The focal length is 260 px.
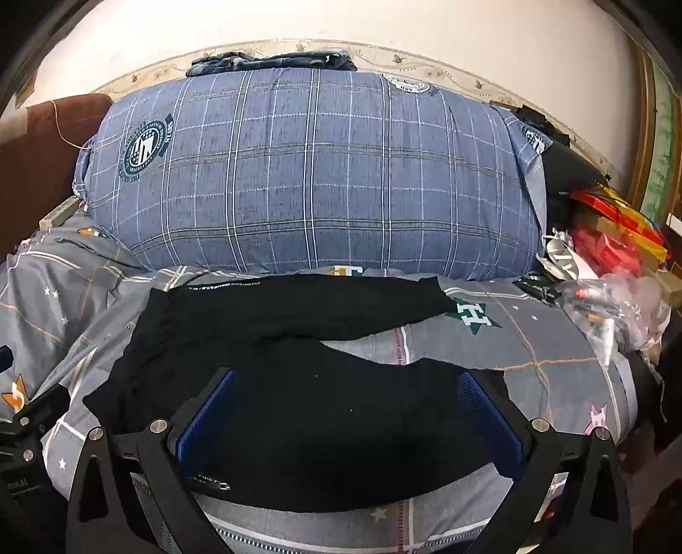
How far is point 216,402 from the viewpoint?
0.086 m

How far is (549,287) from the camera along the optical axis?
51.7 centimetres

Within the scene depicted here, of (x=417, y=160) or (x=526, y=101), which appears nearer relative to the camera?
(x=417, y=160)

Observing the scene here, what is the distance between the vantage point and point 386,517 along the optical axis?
18.6 centimetres

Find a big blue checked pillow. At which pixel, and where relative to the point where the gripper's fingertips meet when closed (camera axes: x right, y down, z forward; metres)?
(316,171), offset (-0.063, -0.278, 0.348)

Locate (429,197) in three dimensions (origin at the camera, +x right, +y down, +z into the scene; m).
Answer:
(0.178, -0.206, 0.521)

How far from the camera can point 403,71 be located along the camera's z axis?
59.0 cm

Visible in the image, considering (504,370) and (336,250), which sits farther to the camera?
(336,250)

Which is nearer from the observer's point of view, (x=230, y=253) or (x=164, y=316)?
(x=164, y=316)

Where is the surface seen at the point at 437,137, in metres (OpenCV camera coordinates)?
(0.203, -0.349, 0.489)

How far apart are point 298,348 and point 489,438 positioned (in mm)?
274

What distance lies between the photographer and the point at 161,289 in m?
0.394

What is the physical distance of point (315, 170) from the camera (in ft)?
1.566

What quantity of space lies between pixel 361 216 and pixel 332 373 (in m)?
0.333

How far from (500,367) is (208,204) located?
1.966 ft

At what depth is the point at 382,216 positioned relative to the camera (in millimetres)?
522

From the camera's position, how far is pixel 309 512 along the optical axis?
0.598 feet

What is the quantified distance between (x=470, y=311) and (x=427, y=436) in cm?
26.7
